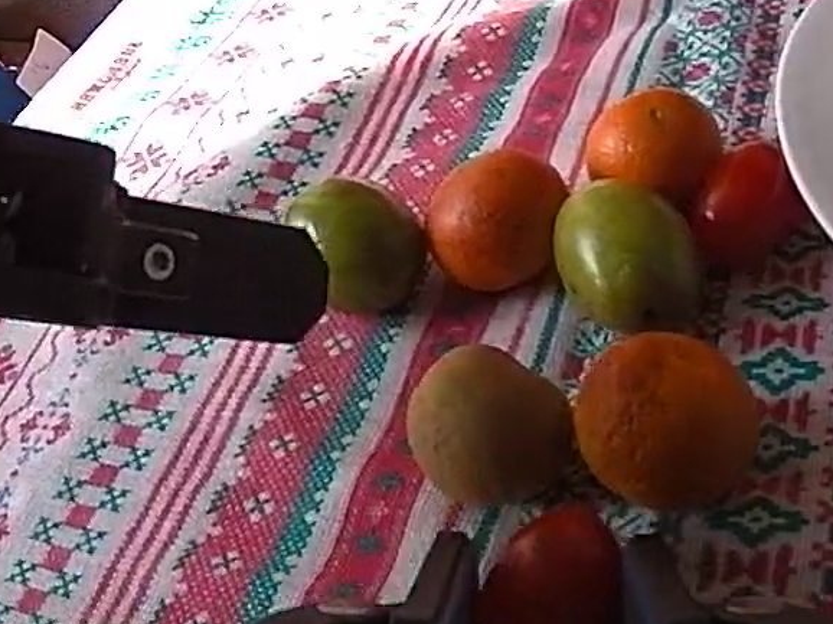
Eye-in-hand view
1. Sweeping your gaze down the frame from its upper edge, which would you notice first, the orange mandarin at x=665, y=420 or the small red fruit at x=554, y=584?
The orange mandarin.
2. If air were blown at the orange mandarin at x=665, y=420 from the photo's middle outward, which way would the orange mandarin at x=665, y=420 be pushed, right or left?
Right.
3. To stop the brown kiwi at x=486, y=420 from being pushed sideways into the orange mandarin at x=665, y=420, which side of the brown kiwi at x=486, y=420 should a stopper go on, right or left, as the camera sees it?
Right.
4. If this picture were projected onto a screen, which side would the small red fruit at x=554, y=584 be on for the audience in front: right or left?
Right.
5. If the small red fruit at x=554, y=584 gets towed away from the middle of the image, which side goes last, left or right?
Left.
